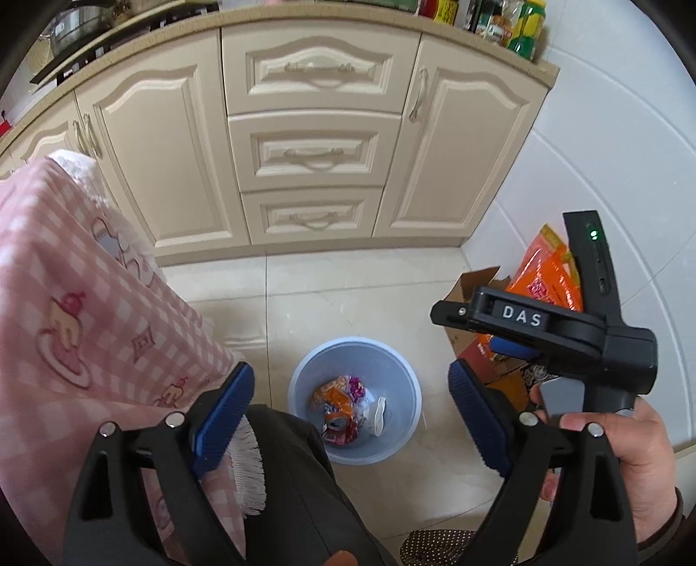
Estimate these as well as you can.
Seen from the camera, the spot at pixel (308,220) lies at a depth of 796 mm.
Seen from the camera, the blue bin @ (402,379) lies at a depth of 531 mm.
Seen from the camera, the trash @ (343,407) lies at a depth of 645 mm.
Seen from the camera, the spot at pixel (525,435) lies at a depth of 64 mm.
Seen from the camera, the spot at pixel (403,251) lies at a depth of 1017 mm.
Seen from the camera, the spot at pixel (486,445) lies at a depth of 74 mm.
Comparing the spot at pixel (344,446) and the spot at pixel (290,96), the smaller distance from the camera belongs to the spot at pixel (290,96).
